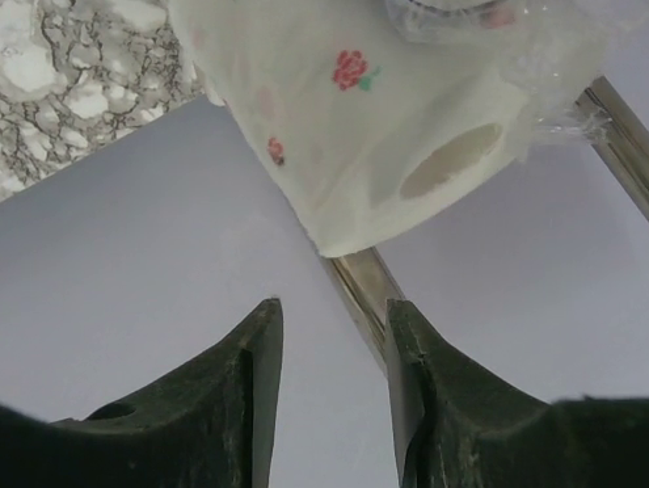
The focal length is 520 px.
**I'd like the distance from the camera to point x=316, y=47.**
about 12.6 cm

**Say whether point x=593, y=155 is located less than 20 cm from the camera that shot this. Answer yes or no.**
no

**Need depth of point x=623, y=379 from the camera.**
about 32.0 cm

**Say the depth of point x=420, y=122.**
about 12.1 cm

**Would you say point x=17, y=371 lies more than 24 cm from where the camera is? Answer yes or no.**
yes

